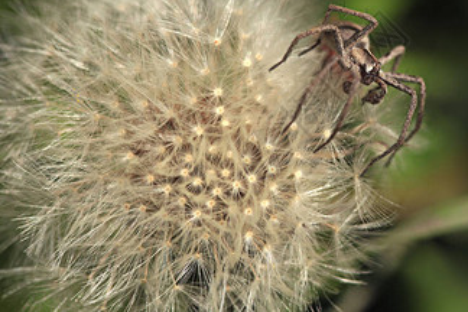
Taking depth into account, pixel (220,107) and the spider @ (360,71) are 15 millimeters apart.
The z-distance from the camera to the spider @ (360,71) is 97 millimeters.
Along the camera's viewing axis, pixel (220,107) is 95 millimeters out.
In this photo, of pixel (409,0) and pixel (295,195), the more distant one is pixel (409,0).
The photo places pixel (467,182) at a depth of 127 millimeters.
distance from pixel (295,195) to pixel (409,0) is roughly 41 millimeters
